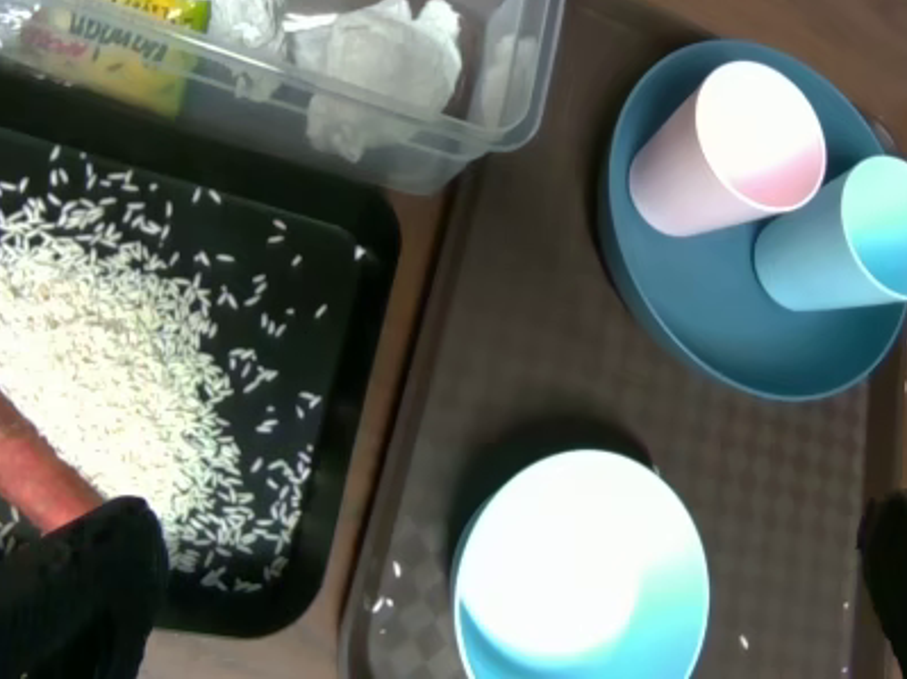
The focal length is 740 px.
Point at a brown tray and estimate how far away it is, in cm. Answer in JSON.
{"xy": [544, 375], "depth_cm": 37.8}
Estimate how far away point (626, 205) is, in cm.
40.8
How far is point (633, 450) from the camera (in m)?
0.386
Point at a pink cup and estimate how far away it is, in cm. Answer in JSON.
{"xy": [726, 169], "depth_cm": 35.7}
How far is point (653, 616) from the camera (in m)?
0.344
